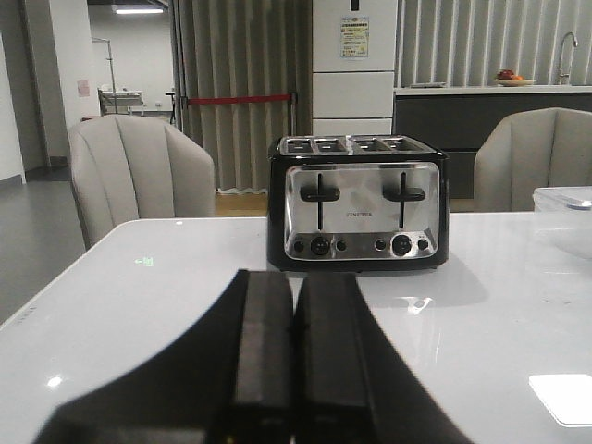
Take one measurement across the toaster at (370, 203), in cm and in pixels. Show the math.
True size ~ 24.7 cm
Edge pixels: (268, 203), (447, 203)
Size in the image = 447 - 268 = 179 px
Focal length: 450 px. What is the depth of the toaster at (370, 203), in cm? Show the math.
Depth = focal length * true size / size in the image = 450 * 24.7 / 179 = 62.1 cm
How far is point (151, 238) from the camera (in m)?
0.832
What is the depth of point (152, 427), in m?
0.061
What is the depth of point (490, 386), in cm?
41.1
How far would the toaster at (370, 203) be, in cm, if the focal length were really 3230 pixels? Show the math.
Depth = focal length * true size / size in the image = 3230 * 24.7 / 179 = 445.7 cm
